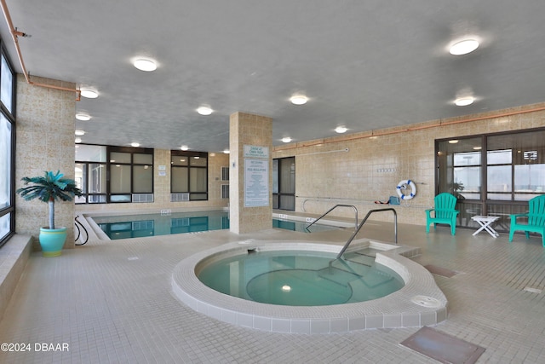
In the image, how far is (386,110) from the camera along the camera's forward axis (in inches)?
235

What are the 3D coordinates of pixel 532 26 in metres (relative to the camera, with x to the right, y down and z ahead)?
(2.57, -1.53, 2.79)

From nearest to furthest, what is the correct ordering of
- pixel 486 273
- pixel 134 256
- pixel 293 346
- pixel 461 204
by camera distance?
pixel 293 346
pixel 486 273
pixel 134 256
pixel 461 204

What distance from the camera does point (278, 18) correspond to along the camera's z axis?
8.84 ft

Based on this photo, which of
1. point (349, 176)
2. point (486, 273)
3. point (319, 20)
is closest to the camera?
point (319, 20)

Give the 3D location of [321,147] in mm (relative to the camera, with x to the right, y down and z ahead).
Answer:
(1740, -1241, 10023)

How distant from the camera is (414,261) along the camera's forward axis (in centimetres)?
388

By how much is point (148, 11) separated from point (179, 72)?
141 cm

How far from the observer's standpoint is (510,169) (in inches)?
232

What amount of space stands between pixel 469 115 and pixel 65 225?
8.19 meters

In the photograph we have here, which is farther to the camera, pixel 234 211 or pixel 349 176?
pixel 349 176

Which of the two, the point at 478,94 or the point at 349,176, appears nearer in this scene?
the point at 478,94

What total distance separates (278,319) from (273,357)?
0.33 m

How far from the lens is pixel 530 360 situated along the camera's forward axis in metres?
1.72

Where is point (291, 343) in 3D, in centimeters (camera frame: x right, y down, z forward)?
(13, 108, 189)

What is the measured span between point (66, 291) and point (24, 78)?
3.27 metres

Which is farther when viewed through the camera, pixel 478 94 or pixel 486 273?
pixel 478 94

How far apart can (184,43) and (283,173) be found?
922 cm

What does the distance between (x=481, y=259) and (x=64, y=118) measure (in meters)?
6.52

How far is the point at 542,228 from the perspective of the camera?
470 centimetres

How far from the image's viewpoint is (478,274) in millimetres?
3334

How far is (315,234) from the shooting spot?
593 cm

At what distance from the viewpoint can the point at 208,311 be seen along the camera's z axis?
2.30 m
